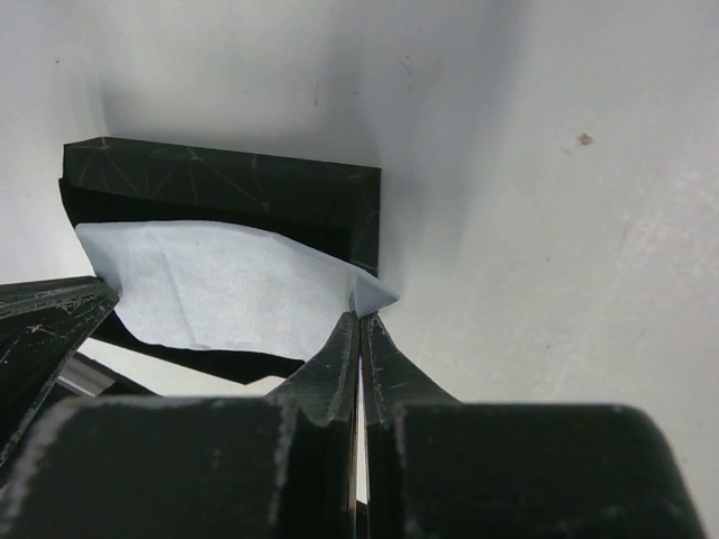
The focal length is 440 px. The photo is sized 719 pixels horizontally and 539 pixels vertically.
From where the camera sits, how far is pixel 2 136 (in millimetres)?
268

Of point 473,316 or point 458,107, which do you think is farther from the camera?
point 473,316

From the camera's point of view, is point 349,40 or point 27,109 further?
point 27,109

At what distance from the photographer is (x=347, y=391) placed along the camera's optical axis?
3.28 inches

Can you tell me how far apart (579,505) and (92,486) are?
3.4cm

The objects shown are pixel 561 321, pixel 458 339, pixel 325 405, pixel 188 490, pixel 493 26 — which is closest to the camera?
pixel 188 490

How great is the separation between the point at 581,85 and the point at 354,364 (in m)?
0.121

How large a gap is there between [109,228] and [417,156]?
0.122 m

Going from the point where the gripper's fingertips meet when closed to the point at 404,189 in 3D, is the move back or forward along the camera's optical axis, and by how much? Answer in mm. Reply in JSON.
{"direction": "forward", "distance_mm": 34}

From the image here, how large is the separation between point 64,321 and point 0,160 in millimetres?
187

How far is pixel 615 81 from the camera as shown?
141 millimetres

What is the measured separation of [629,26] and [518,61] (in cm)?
3.3

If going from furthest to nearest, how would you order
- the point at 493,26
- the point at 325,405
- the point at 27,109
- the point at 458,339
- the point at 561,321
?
the point at 27,109
the point at 458,339
the point at 561,321
the point at 493,26
the point at 325,405

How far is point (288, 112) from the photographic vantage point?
190mm

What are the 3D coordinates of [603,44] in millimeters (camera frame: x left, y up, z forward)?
(-76, 73, 138)

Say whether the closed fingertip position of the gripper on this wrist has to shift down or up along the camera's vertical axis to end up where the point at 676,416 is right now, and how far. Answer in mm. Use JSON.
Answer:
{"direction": "down", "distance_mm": 42}

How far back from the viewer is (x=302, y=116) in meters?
0.188

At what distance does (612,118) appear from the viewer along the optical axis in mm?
146

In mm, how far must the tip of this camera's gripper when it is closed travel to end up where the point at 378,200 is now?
61

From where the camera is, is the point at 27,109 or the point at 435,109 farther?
the point at 27,109

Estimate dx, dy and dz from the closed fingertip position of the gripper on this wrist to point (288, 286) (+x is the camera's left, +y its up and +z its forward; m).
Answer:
(0.026, 0.012, 0.010)

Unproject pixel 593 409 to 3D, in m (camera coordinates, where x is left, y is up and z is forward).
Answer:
(-0.018, -0.011, 0.034)

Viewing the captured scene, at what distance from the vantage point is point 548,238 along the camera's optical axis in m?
0.170

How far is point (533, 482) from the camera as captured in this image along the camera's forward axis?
3.0cm

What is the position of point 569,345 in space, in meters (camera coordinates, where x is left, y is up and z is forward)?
(-0.086, -0.031, 0.184)

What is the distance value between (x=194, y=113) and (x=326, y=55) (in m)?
0.075

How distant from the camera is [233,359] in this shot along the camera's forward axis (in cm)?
21.1
